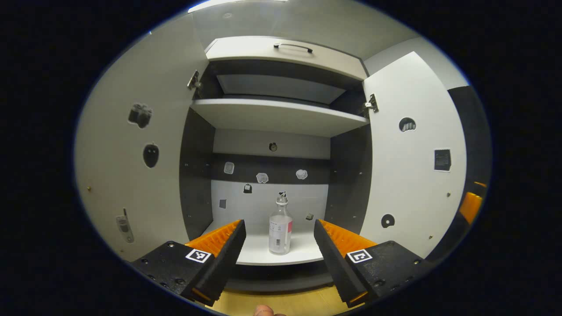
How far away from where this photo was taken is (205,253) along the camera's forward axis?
64 millimetres

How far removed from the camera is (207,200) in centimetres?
44.5

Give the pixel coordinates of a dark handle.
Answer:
[293,46]

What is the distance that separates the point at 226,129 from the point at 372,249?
22.40 inches

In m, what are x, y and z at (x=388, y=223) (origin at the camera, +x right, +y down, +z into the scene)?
(0.234, 0.154, 0.207)

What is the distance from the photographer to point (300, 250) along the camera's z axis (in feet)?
1.082

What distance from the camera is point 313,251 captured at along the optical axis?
0.320m

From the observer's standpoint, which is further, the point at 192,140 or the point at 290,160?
the point at 290,160

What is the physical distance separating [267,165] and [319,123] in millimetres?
259

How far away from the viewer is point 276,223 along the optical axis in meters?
0.299

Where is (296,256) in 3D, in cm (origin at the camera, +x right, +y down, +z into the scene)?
(4.3, 29.8, 29.9)

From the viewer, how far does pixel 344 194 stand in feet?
1.402

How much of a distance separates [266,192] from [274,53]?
0.532m

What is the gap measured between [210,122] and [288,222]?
42.0 cm

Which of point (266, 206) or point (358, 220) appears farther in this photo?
point (266, 206)

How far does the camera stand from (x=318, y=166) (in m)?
0.548

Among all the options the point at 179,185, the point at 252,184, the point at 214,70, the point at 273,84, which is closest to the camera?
the point at 179,185

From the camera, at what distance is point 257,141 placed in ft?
1.729
